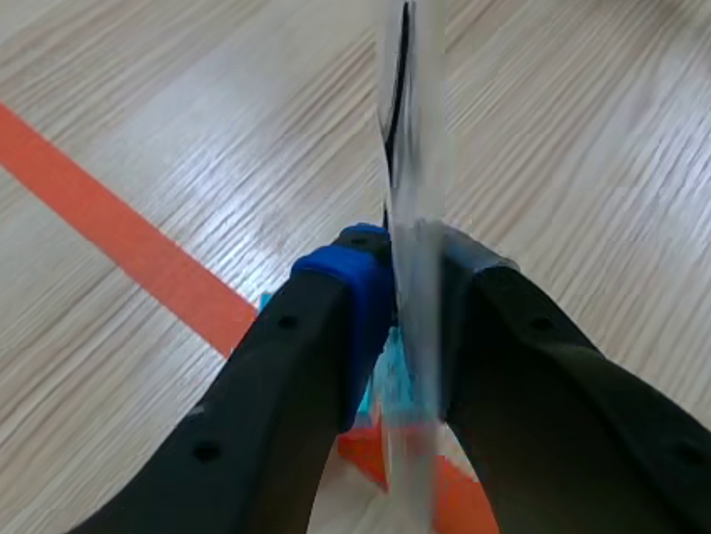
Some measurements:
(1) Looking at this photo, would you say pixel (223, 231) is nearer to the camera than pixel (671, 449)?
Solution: no
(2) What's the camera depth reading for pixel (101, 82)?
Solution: about 11.2 inches
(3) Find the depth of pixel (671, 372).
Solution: about 8.9 inches
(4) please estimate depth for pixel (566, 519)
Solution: about 3.3 inches
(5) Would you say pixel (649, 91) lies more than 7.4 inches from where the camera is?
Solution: yes
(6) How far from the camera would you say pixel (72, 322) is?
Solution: about 9.2 inches
